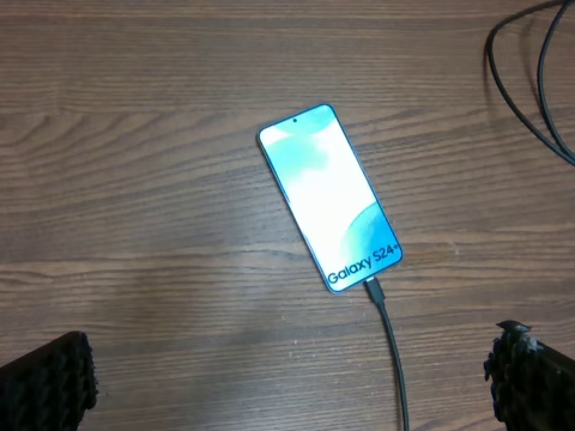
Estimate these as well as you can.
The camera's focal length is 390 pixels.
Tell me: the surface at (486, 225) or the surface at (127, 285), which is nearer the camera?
the surface at (127, 285)
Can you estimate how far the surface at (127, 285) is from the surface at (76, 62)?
8 inches
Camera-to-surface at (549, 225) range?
15 inches
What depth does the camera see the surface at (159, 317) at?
12 inches
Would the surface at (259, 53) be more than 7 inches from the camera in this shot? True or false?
true
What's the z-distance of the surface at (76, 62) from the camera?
13 inches
